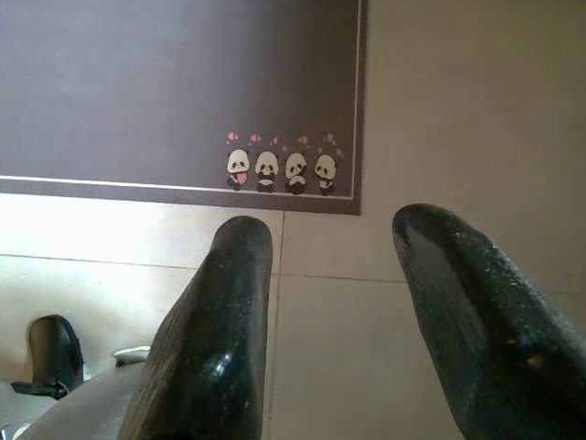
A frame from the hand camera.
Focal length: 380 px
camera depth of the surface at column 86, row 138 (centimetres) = 61.5
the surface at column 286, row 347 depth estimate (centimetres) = 62.9
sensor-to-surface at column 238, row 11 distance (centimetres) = 63.0
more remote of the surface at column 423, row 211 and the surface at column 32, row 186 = surface at column 32, row 186
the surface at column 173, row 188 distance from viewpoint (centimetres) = 62.3
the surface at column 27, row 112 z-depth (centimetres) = 61.1
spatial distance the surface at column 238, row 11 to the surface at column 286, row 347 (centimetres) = 57.3
